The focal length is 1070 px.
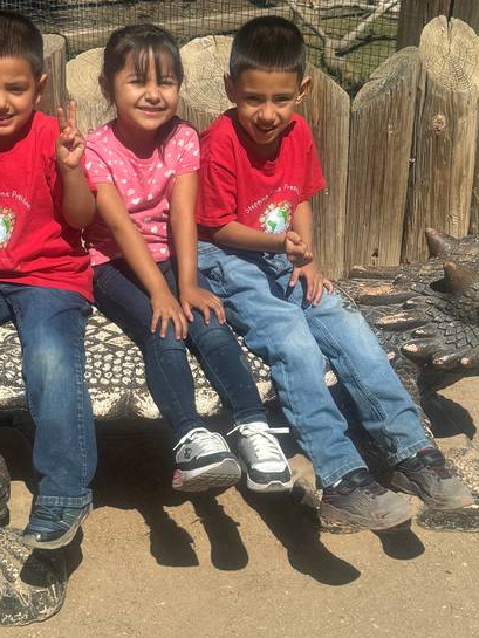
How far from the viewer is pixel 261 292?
3.11 meters

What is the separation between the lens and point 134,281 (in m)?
3.08

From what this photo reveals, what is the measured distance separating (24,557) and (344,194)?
2352 mm

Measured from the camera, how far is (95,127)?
4.44 metres

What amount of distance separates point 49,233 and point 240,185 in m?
0.60

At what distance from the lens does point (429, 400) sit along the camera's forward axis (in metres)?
3.91

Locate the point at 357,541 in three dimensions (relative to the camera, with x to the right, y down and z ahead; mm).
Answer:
(362, 686, 3319)

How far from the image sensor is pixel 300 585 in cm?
308

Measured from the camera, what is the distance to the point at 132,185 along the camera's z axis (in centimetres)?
314

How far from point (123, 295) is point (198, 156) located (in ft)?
1.62

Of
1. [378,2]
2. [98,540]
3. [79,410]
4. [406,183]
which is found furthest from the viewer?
[378,2]

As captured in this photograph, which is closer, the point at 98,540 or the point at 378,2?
the point at 98,540

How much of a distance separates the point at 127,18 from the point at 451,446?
6.92 meters

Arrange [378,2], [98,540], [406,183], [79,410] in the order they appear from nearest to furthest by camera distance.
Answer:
[79,410] → [98,540] → [406,183] → [378,2]

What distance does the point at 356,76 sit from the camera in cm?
820

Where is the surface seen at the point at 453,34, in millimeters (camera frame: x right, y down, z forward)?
(929, -1239, 4718)

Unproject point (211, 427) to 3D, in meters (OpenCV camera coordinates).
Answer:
(-0.08, 0.33, 3.19)

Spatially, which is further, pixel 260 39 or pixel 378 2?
pixel 378 2

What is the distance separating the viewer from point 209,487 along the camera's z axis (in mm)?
2674

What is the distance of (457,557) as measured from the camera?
323 centimetres

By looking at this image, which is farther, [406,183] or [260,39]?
[406,183]

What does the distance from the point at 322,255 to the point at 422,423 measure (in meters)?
1.62

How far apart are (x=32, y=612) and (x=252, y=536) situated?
75 cm
